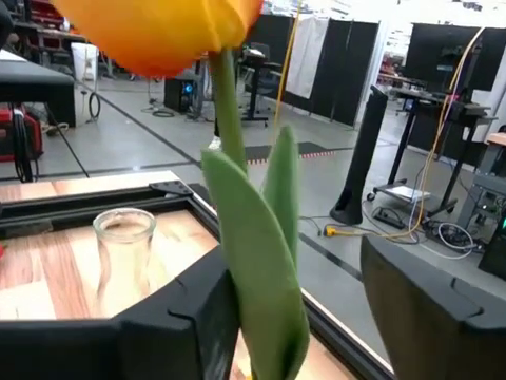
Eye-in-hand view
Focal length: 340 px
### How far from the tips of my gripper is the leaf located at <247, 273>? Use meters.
I estimate 0.034 m.

